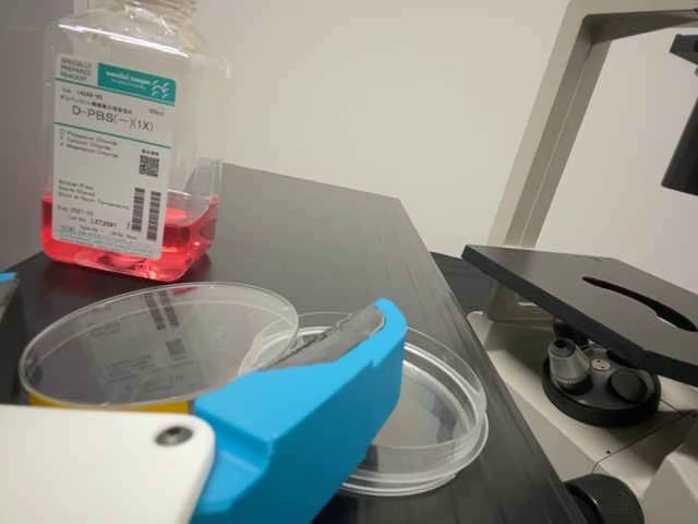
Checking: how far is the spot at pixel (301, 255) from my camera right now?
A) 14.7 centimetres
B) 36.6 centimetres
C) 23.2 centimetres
B) 36.6 centimetres
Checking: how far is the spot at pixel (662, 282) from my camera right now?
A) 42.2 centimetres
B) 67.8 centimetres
A) 42.2 centimetres
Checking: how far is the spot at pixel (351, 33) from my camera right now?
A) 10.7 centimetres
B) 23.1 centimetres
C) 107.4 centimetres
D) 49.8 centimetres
C) 107.4 centimetres
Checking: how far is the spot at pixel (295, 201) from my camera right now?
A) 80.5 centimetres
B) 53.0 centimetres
B) 53.0 centimetres
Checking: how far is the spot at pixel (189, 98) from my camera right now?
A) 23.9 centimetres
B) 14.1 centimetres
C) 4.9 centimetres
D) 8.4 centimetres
A) 23.9 centimetres
